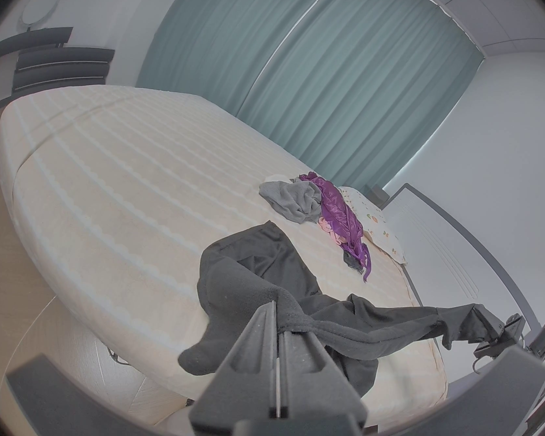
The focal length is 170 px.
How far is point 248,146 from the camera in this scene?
86.0 cm

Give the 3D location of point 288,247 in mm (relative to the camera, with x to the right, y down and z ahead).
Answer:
(38, 69, 398)

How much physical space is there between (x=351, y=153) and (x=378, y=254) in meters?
1.118

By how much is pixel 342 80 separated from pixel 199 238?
5.683ft

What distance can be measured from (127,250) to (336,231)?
623 mm

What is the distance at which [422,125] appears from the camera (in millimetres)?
1191

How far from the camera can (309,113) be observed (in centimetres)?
141.0

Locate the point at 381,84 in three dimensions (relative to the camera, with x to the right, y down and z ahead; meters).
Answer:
(0.977, -1.226, 1.120)

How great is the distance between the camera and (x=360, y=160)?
154.4 centimetres

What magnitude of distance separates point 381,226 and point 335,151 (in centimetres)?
96.6

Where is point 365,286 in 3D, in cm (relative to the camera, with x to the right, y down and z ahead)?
(31.4, 23.2, 49.9)

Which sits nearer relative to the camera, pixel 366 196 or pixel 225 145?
pixel 225 145

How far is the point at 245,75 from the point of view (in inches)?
52.41

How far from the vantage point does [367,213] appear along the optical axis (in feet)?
2.975

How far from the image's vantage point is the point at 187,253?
266 millimetres

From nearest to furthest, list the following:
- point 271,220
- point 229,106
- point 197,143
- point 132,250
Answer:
point 132,250 < point 271,220 < point 197,143 < point 229,106

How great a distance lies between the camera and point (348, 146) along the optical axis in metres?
1.489

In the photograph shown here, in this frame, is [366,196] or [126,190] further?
[366,196]

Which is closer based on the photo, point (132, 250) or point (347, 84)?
point (132, 250)

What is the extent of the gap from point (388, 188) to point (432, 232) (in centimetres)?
84.3

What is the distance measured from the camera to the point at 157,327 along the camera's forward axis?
16.6 centimetres

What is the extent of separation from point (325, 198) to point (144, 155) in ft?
1.904

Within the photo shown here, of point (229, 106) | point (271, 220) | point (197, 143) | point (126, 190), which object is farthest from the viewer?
point (229, 106)
